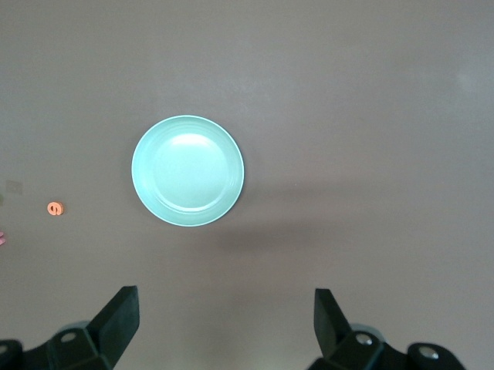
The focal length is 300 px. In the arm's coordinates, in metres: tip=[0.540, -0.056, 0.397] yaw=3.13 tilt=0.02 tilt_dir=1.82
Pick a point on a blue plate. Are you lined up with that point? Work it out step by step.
Blue plate: pixel (187, 163)
Going straight down, the gripper lands at: (239, 190)
Error right in the image ~ -0.094 m
Error up in the image ~ 0.049 m
Image right, in the arm's axes = (cos(yaw), sin(yaw)) = (cos(3.13), sin(3.13)) = (-1.000, 0.012)
Image up, in the arm's axes = (-sin(yaw), cos(yaw)) = (-0.012, -1.000)
Move = error right * image right + error up * image up = -0.094 * (-1.000, 0.012) + 0.049 * (-0.012, -1.000) = (0.093, -0.050) m
Goal = tip + move = (0.540, -0.056) + (0.093, -0.050) = (0.633, -0.106) m
Length of the move = sqrt(0.093**2 + (-0.050)**2) = 0.106 m
Lined up (within 0.02 m)? 0.106 >= 0.02, so no
